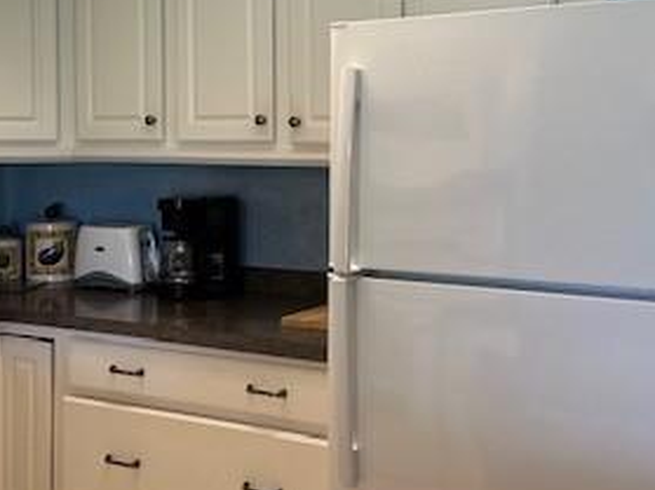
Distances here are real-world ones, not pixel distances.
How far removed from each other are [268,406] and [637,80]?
1119mm

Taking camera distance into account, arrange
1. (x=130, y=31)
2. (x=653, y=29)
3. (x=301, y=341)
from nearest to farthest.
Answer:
(x=653, y=29) → (x=301, y=341) → (x=130, y=31)

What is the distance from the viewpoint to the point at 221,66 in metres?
2.93

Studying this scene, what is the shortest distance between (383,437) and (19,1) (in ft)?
5.81

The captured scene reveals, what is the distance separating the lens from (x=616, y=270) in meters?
1.95

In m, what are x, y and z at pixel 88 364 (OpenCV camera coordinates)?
(-0.62, 0.31, 2.78)

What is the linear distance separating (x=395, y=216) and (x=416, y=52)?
1.07 ft

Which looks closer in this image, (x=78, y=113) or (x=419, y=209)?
(x=419, y=209)

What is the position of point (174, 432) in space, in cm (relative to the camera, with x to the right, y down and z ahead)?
(-37, 45, 266)

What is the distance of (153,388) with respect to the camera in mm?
2680

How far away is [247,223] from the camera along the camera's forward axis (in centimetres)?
325

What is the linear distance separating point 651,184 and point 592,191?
100 mm

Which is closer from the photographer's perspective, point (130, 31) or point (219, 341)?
point (219, 341)

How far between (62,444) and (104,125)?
36.5 inches

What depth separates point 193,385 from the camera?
2.62 metres

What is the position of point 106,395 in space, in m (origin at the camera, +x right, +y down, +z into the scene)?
(-0.56, 0.38, 2.77)

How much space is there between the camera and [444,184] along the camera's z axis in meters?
2.10

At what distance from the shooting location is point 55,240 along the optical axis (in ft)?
11.0

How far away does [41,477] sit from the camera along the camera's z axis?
2898mm

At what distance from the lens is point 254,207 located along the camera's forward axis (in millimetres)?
3240

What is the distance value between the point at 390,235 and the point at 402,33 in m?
0.40

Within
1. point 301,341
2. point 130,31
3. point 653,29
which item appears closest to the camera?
point 653,29
